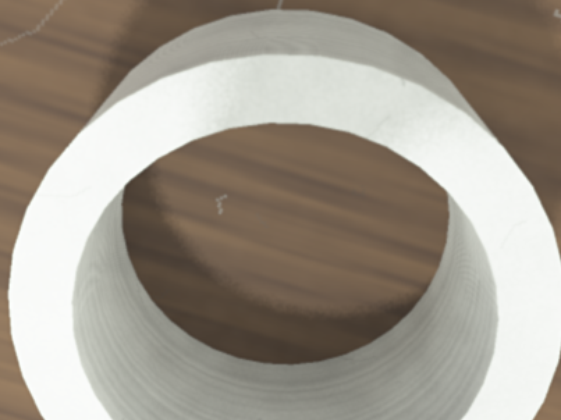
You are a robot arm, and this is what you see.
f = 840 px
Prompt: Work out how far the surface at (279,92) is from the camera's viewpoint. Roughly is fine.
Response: The surface at (279,92) lies at roughly 14 centimetres from the camera.

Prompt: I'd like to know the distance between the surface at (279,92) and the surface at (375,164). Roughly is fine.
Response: The actual distance between the surface at (279,92) and the surface at (375,164) is close to 6 centimetres.

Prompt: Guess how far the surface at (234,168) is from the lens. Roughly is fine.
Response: The surface at (234,168) has a depth from the camera of 19 centimetres.

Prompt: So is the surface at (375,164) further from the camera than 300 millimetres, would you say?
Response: no

